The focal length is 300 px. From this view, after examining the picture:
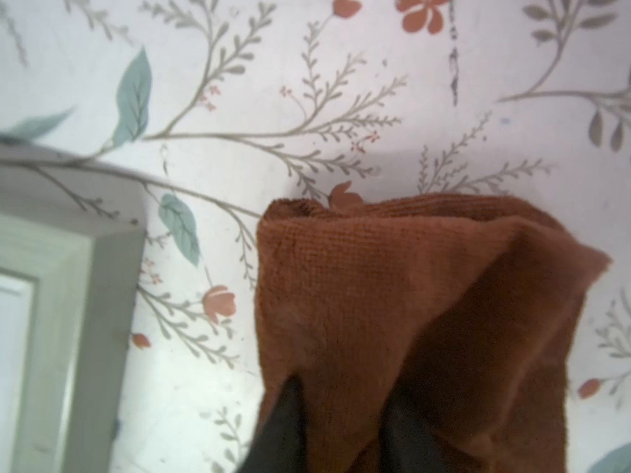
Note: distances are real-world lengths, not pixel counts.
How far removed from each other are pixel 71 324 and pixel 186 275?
0.104 feet

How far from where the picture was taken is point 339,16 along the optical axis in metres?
0.089

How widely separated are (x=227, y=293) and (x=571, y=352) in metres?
0.119

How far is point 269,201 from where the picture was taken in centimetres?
9.8

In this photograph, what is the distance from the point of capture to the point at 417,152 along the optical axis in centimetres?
9.1

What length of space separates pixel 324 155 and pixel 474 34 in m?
0.058

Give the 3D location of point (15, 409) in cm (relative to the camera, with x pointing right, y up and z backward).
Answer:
(-9.0, -4.9, -9.9)

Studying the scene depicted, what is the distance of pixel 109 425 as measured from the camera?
0.114 m

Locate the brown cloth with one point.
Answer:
[403, 298]

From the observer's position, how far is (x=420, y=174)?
92mm

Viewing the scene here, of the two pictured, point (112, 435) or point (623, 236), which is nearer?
point (623, 236)

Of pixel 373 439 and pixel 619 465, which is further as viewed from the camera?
pixel 619 465

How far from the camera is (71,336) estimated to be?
0.093m

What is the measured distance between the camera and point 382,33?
0.289ft

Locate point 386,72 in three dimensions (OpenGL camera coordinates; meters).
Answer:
(0.023, 0.048, -0.089)

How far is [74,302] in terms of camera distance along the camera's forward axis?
0.091 metres

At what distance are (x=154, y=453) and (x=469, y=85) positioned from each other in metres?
0.162
